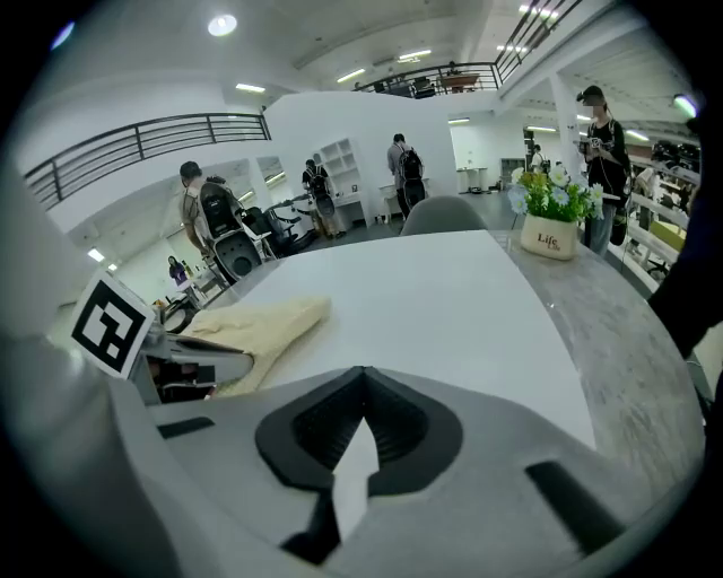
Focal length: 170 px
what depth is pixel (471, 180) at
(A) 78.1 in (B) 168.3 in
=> B
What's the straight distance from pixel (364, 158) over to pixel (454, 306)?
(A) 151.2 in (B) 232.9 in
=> A
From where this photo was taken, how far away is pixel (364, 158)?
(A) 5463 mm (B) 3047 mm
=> B
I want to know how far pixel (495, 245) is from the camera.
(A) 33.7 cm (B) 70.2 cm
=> A
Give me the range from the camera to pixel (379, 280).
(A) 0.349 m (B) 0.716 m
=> A
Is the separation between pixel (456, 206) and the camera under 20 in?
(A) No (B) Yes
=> A
